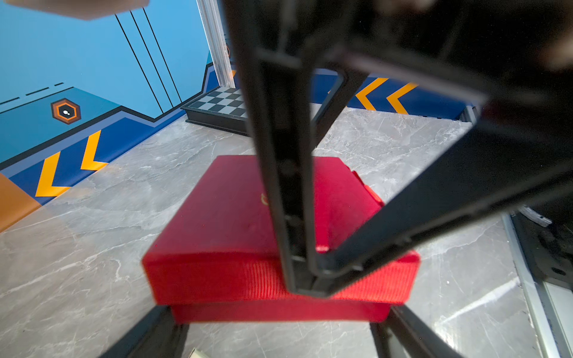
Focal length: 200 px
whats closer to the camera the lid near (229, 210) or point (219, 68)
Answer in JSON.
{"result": "lid near (229, 210)"}
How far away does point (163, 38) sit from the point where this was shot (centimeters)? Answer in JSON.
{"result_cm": 55}
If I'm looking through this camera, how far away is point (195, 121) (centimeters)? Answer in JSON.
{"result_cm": 55}
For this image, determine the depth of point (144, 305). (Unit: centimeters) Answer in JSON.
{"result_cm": 24}
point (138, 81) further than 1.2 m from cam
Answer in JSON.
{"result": false}
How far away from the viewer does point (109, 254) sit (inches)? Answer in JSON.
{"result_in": 11}
